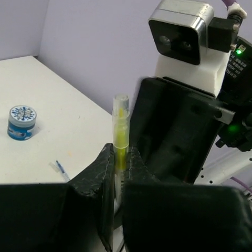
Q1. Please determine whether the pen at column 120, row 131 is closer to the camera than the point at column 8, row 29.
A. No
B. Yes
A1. B.

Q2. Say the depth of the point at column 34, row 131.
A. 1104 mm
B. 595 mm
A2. B.

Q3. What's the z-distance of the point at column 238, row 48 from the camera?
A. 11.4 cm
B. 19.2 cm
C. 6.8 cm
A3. B.

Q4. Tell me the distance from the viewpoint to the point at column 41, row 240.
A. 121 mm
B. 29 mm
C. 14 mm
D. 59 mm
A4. B.

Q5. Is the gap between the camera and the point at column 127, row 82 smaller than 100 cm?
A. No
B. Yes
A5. B.

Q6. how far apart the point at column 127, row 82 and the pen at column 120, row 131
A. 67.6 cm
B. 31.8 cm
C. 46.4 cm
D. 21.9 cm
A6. A.

